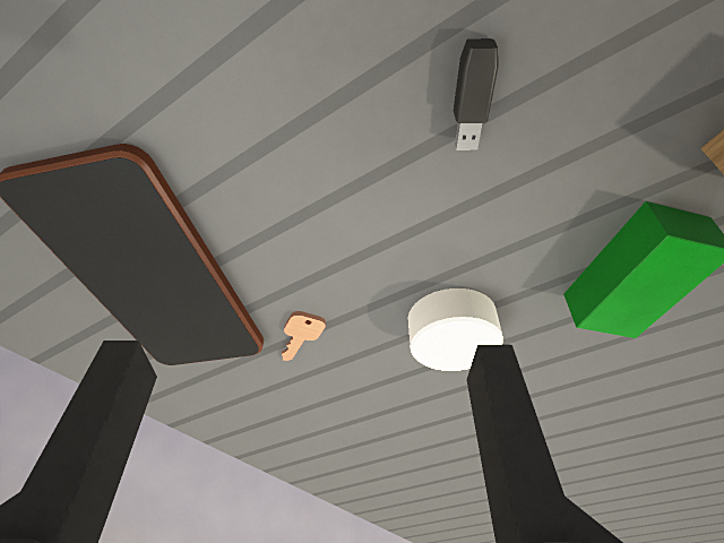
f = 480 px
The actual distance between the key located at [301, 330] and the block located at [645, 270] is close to 175 millimetres.
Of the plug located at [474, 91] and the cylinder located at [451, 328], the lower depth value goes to the plug.
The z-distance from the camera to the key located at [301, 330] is 274 millimetres.
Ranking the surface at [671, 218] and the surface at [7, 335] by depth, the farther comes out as the surface at [7, 335].
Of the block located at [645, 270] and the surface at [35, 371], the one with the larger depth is the surface at [35, 371].
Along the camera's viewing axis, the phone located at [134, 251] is 222 millimetres out.
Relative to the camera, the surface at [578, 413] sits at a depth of 352 millimetres.
